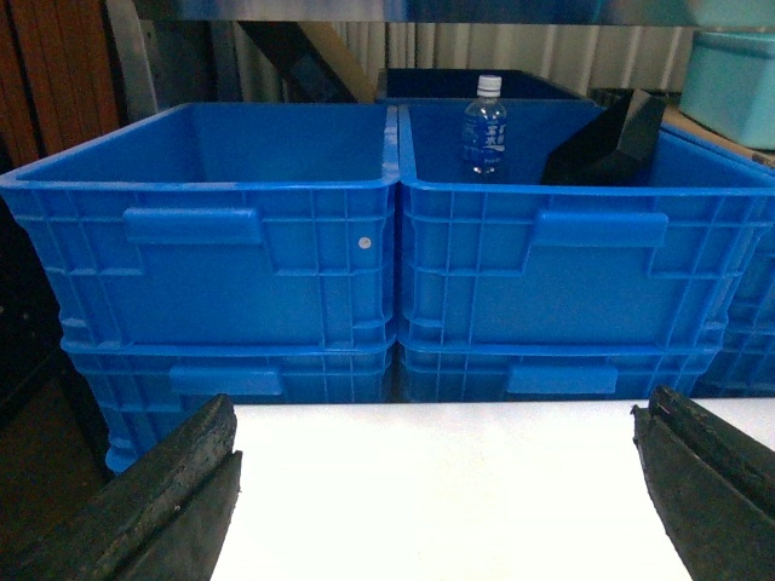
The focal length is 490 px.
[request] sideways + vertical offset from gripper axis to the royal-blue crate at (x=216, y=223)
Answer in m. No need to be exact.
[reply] 0.14 m to the left and 0.06 m down
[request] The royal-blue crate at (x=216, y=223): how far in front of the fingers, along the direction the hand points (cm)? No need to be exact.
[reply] 27 cm
